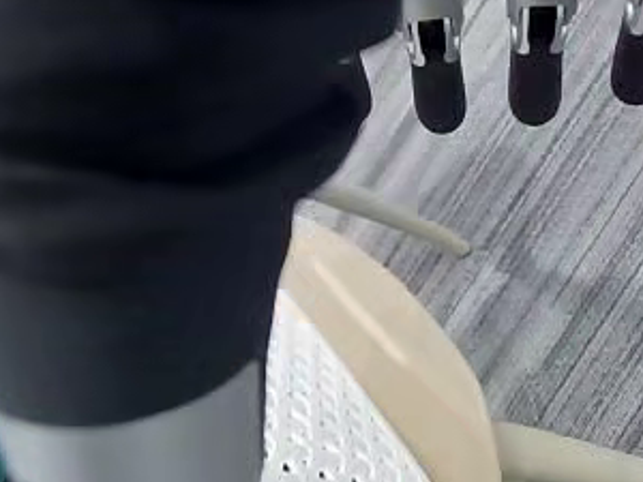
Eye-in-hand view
| pixel <472, 273> observed depth (millimeters) | 730 |
| more remote of pixel <584, 191> and pixel <271, 133> | pixel <584, 191> |
| distance camera to pixel <421, 101> (millimeters) | 182 |
| how much farther pixel <474, 196> is than pixel <335, 5> (millimeters) | 702 |
